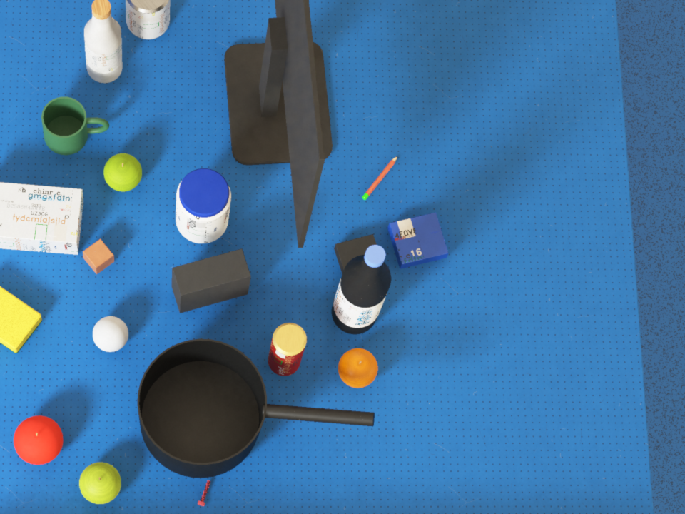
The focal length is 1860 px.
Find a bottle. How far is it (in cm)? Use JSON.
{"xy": [362, 291], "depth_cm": 285.0}
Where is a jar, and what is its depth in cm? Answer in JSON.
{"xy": [203, 205], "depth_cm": 294.1}
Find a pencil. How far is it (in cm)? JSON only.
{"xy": [379, 178], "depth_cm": 312.4}
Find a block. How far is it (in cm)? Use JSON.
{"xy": [98, 256], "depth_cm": 300.2}
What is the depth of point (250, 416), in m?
2.976
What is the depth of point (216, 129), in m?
3.131
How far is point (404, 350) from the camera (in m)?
3.041
